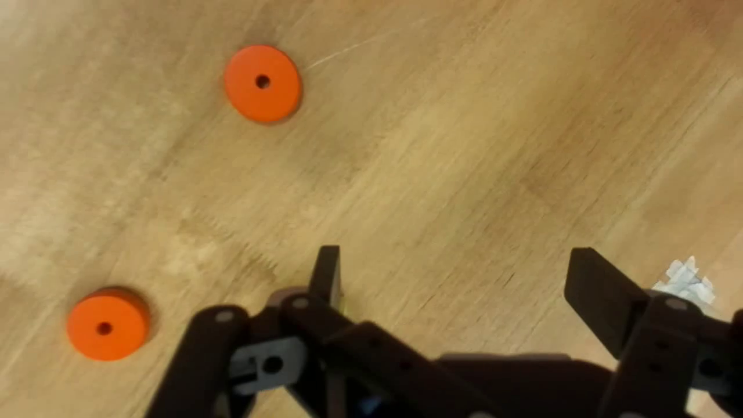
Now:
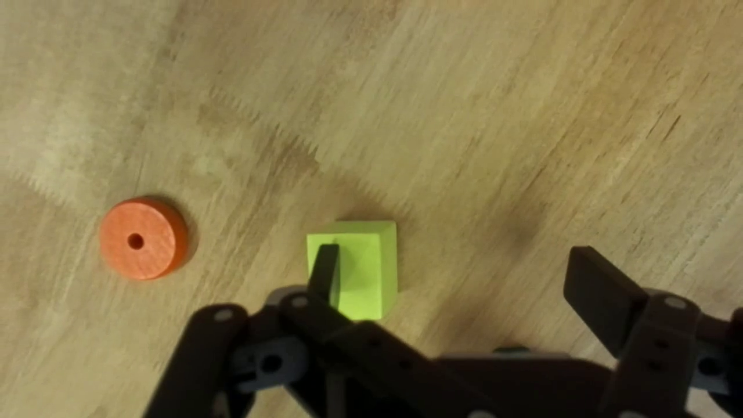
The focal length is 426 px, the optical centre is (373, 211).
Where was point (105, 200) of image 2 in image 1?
[72, 287]
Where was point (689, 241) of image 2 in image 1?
[510, 347]
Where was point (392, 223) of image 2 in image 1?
hidden
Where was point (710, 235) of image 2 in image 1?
[522, 345]
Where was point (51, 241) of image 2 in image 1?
[2, 318]
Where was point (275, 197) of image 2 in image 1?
[235, 298]
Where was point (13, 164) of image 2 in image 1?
out of view
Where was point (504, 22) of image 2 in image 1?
[423, 198]
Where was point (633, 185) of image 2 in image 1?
[484, 311]
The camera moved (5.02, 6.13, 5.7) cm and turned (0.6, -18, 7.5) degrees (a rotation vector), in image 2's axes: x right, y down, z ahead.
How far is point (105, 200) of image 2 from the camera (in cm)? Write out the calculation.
In image 1: (72, 287)
Lens distortion: small
Corrected for the turn = (72, 287) rotated by (-0.6, 18, -7.5) degrees = (250, 306)
Shift in x = 250 - 105 = 145 px
Pixels from centre = 250 - 373 = -123 px
Depth = (focal length · move right - pixels from centre · move ahead) / shift = (426 · 5.02 - (-123) · 5.7) / 145 = (2138.52 - (-701.1)) / 145 = 2839.62 / 145 = 19.6 cm
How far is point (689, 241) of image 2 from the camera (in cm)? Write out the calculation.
In image 1: (510, 347)
Lens distortion: small
Corrected for the turn = (510, 347) rotated by (-0.6, 18, -7.5) degrees = (703, 345)
Shift in y = 345 - 241 = 104 px
Pixels from centre = 345 - 211 = 134 px
Depth = (focal length · move down - pixels from centre · move ahead) / shift = (426 · 6.13 - 134 · 5.7) / 104 = (2611.38 - 763.8) / 104 = 1847.58 / 104 = 17.8 cm
